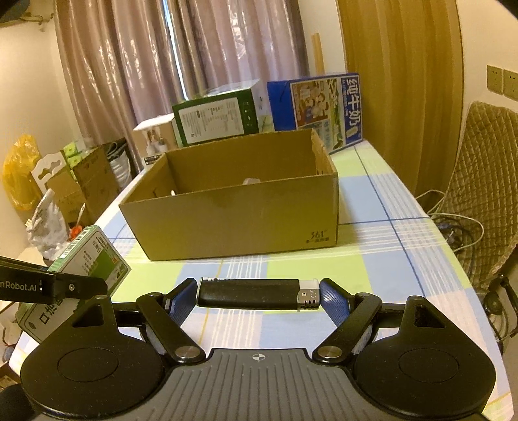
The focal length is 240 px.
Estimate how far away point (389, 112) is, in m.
0.674
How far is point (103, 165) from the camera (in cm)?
126.3
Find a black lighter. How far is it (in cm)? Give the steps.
Pixel: (256, 293)
Opposite edges: (258, 310), (259, 278)
Size in the image = sqrt((259 - 258)**2 + (310 - 278)**2) = 32 px
True size ~ 1.9 cm
Depth = focal length * true size / size in the image = 240 * 1.9 / 32 = 14.2 cm
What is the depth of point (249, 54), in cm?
121.7
